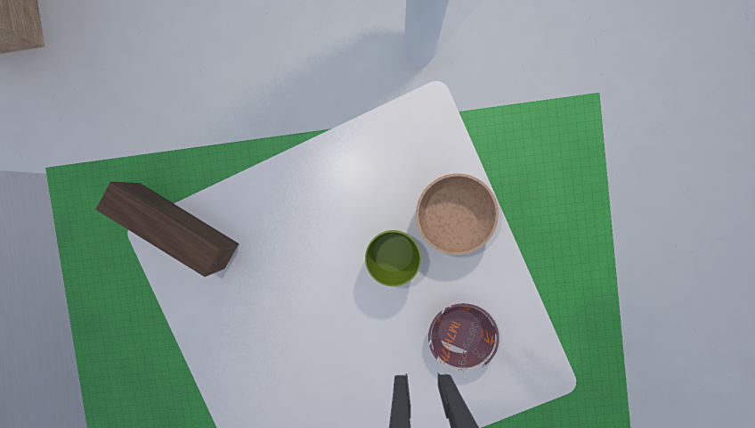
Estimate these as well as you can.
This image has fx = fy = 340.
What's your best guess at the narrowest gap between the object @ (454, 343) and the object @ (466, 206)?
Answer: Around 2.3 inches.
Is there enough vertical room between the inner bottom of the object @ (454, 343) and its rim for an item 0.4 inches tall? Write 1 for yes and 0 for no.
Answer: 1
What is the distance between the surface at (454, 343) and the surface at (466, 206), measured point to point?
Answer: Around 6.4 inches.
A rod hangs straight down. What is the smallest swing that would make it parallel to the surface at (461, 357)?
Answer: Around 34°.
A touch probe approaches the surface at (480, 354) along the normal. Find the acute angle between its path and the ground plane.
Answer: Around 32°.
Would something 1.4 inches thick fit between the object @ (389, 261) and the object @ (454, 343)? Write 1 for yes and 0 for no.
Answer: 1
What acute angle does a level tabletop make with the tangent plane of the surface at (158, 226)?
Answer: Around 0°.
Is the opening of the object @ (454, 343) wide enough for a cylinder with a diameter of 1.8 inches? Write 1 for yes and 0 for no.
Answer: 1
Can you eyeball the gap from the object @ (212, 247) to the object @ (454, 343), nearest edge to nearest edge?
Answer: Around 9.6 inches.
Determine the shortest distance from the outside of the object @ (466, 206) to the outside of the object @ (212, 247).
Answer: Around 8.4 inches.
